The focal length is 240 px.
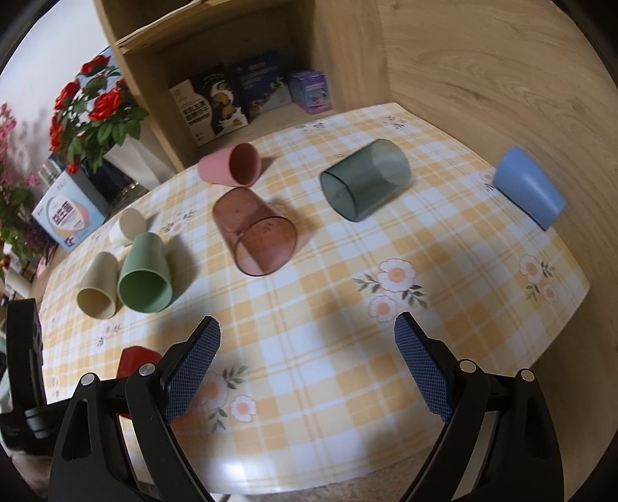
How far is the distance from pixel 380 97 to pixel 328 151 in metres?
0.271

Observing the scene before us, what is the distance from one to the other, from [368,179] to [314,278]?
118 millimetres

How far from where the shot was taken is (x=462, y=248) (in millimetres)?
219

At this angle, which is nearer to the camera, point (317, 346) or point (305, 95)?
point (317, 346)

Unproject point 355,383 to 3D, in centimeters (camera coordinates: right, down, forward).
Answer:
(4.1, 10.3, 17.2)

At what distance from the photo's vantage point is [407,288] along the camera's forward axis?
0.211 meters

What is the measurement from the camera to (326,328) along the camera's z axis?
0.681ft

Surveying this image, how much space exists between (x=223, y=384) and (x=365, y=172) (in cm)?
25.7

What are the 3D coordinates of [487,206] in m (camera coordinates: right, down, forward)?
(0.239, -0.066, 0.242)

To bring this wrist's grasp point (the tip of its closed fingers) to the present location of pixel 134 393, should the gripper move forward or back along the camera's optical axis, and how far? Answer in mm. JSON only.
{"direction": "back", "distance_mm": 76}

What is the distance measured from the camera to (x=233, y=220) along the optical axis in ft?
0.750

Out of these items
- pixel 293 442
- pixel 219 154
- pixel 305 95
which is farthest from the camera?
pixel 305 95

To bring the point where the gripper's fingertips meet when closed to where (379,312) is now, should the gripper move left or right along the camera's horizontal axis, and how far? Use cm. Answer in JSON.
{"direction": "right", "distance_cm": 6.6}

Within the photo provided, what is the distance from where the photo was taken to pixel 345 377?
0.582 feet

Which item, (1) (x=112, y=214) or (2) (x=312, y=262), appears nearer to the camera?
(2) (x=312, y=262)

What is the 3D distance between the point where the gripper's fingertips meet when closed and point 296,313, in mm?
96

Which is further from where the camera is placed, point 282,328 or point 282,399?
point 282,328

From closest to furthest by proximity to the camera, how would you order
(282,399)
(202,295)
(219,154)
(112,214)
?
(282,399) → (202,295) → (219,154) → (112,214)

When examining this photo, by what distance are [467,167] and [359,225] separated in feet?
0.724

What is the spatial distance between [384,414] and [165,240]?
38.6cm

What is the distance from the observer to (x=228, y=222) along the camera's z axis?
232mm

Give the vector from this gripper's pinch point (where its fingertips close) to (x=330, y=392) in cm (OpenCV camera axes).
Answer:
(1.9, 7.4, 4.3)

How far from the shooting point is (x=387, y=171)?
241mm

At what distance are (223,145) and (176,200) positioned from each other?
26.1cm

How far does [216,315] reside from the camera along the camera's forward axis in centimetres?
24.1

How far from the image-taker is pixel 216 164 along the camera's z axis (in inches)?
13.50

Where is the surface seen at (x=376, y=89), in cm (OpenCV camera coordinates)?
(17.0, -40.2, 45.4)
